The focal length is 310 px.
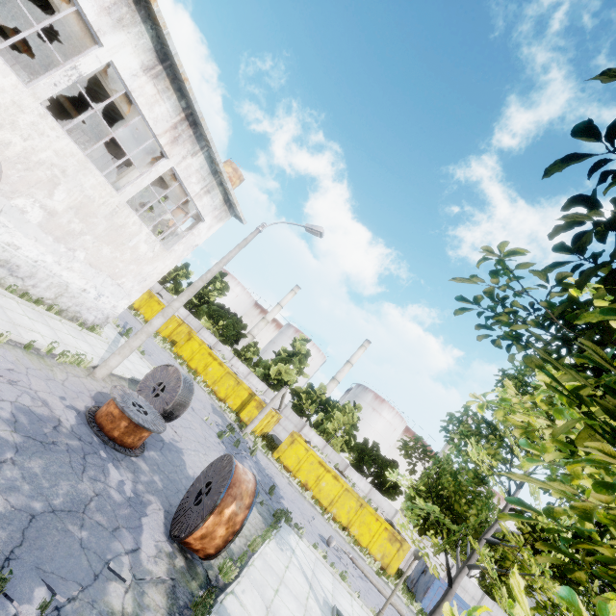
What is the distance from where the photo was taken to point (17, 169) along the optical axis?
32.1 ft

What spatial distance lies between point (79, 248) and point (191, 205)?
291 inches

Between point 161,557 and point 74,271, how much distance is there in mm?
11697

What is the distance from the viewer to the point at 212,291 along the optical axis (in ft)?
151

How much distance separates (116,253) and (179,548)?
12084 mm

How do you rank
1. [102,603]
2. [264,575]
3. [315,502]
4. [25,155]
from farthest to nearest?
[315,502] → [25,155] → [264,575] → [102,603]

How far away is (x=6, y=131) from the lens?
29.8 ft

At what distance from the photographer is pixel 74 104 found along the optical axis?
2416 centimetres

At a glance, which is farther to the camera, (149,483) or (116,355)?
(116,355)

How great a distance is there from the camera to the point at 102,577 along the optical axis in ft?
16.6

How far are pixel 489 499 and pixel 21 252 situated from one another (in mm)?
18632

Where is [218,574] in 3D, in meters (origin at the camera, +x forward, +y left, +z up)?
(7.45, 2.15, -6.44)

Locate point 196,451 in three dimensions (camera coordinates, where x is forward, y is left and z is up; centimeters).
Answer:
(1305, 471, -610)

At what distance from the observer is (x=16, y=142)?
30.8ft

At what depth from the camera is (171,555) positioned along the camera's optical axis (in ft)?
22.0

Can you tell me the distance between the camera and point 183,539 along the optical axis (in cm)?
670

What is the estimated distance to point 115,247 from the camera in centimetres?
1383

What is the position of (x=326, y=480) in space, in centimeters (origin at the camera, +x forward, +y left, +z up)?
(2427, -148, -1361)

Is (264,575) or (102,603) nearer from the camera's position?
(102,603)

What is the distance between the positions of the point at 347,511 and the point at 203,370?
55.6 feet

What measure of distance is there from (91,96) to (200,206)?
14689mm

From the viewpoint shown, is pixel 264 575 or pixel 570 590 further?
pixel 264 575

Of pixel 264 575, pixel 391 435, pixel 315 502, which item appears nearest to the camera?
pixel 264 575
